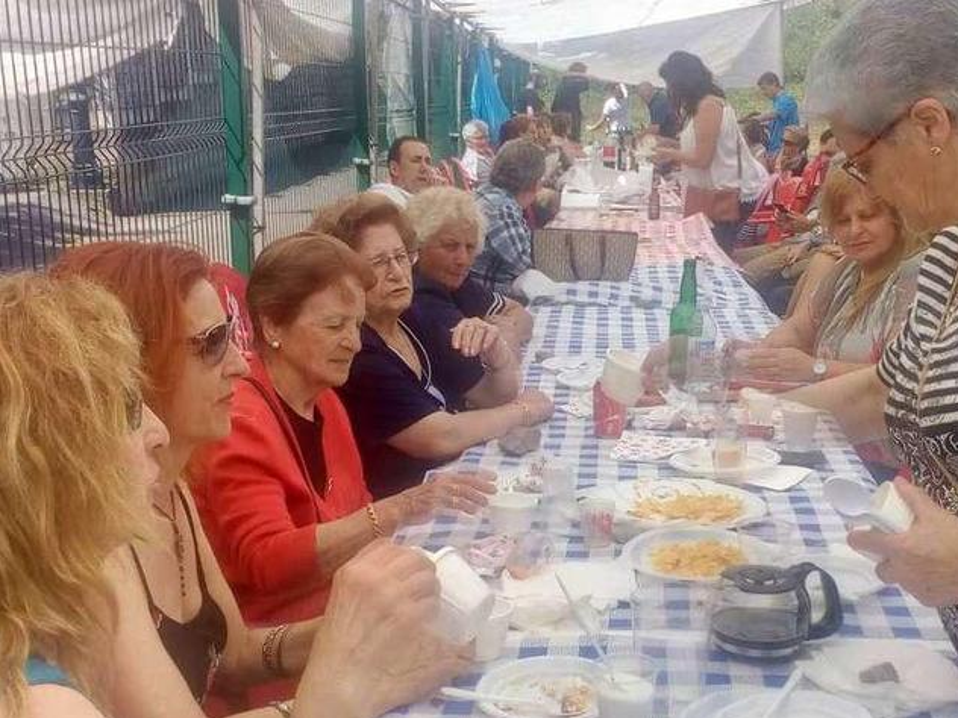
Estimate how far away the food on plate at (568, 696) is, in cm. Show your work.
Edges: (538, 689), (592, 689)
True size: about 7.6 cm
Size in the image = 592 - 538 = 54 px
Focal length: about 1100 px
Depth = focal length * true size / size in the image = 1100 * 7.6 / 54 = 154.8 cm
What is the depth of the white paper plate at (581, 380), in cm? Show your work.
Edges: (555, 379), (599, 376)
True size: about 15.0 cm
Size in the image = sqrt((599 - 555)^2 + (379 - 376)^2) = 44 px
Depth = focal length * true size / size in the image = 1100 * 15.0 / 44 = 375.0 cm
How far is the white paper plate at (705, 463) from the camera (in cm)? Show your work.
Edges: (668, 463), (780, 458)
True size: about 28.2 cm
Size in the image = sqrt((780 - 668)^2 + (463 - 458)^2) = 112 px
Depth = focal length * true size / size in the image = 1100 * 28.2 / 112 = 277.0 cm
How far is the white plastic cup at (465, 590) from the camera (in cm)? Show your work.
Edges: (447, 547), (467, 643)
True size: about 12.8 cm
Size in the image = sqrt((467 - 447)^2 + (643 - 547)^2) = 98 px
Depth = focal length * true size / size in the image = 1100 * 12.8 / 98 = 143.7 cm
